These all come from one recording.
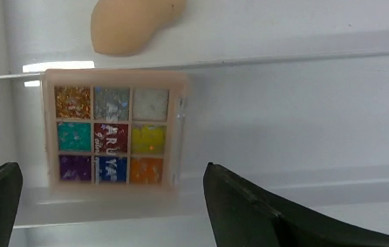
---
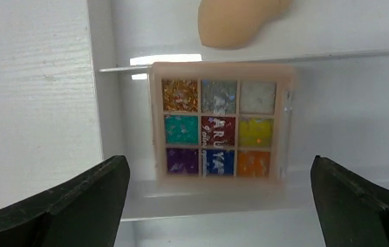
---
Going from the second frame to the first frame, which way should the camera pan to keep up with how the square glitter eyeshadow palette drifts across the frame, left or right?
left
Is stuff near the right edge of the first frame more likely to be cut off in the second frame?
yes
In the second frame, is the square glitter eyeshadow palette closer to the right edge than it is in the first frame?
yes
